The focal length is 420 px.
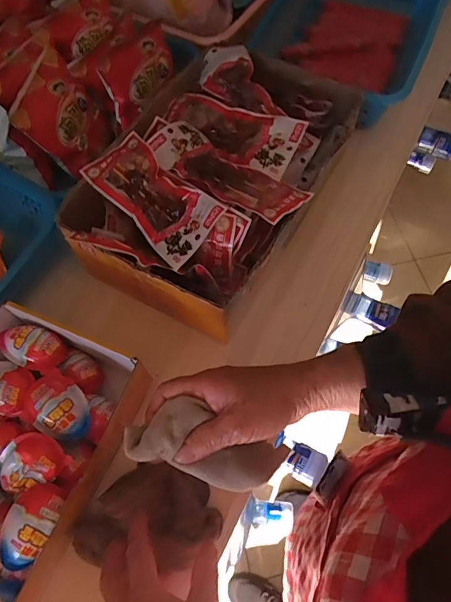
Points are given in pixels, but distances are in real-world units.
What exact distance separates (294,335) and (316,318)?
0.035 metres

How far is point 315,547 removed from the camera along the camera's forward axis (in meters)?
0.425

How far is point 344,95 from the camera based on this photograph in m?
0.577

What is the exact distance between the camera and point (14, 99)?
1.779 ft

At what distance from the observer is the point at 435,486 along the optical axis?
224 millimetres

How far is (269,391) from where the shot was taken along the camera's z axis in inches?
13.89

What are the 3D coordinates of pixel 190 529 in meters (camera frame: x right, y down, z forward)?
(-0.034, 0.226, 0.421)

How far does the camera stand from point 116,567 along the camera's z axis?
0.375 meters

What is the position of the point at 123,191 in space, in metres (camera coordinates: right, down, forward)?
(-0.116, -0.124, 0.483)

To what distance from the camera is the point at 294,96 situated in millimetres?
586

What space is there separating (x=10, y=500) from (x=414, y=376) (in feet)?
1.233

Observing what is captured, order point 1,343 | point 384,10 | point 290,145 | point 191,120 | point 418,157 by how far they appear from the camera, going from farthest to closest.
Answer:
1. point 418,157
2. point 384,10
3. point 191,120
4. point 290,145
5. point 1,343

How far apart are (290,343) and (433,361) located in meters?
0.214

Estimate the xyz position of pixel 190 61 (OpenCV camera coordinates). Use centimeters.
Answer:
(-5.4, -36.6, 65.0)

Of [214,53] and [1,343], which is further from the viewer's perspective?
[214,53]

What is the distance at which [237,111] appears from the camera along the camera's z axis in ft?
1.783

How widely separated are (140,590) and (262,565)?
2.941ft

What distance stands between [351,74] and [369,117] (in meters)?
0.129

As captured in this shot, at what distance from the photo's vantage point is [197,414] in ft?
1.184

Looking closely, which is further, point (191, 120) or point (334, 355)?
point (191, 120)

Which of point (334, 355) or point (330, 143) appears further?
point (330, 143)

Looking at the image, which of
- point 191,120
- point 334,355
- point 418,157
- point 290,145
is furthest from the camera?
point 418,157

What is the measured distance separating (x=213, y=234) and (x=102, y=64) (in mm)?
265
